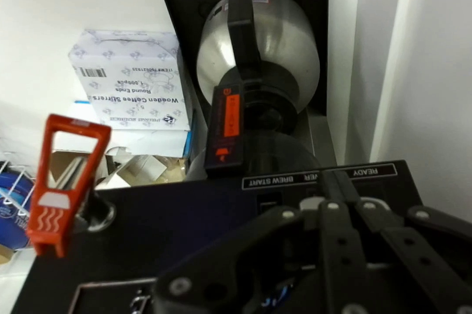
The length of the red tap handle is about 2.5 inches.
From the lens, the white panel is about 9.9 inches away.
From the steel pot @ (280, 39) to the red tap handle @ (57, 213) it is 12.4 inches.
